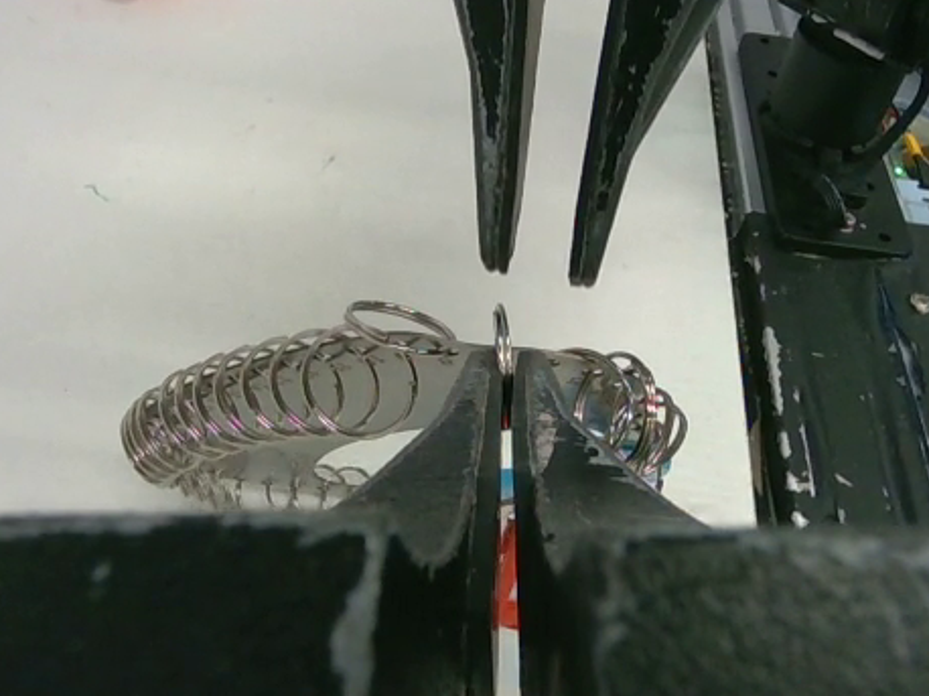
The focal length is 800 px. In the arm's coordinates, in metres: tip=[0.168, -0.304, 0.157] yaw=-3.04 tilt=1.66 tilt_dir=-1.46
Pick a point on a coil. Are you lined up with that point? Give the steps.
Coil: at (358, 388)
Where the gripper would land if lowered straight down: (487, 647)
Gap right in the picture ≈ -0.029 m
Gap up in the picture ≈ 0.001 m
Picture right, in the arm's axes = (cos(yaw), sin(yaw)) = (cos(-3.04), sin(-3.04)) = (-0.995, -0.101)
Picture up, in the arm's axes = (-sin(yaw), cos(yaw)) = (0.101, -0.995)
Move = gap right × picture right + gap up × picture up = -0.029 × (-0.995, -0.101) + 0.001 × (0.101, -0.995) = (0.029, 0.002) m
Goal = tip + move = (0.168, -0.304) + (0.029, 0.002) = (0.197, -0.302) m
Length of the move = √(0.029² + 0.002²) = 0.029 m
Lined up (within 0.02 m)? 0.029 ≥ 0.02, so no
